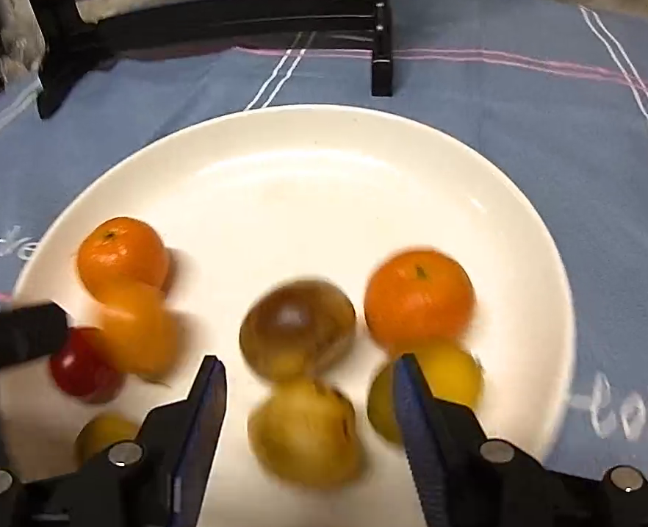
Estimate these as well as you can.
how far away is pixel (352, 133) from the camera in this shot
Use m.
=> 0.247
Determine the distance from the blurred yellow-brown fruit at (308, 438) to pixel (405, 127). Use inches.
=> 6.8
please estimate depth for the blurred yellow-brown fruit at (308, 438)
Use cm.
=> 13.2
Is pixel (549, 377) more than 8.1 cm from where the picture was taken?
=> yep
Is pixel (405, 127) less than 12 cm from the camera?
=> nope
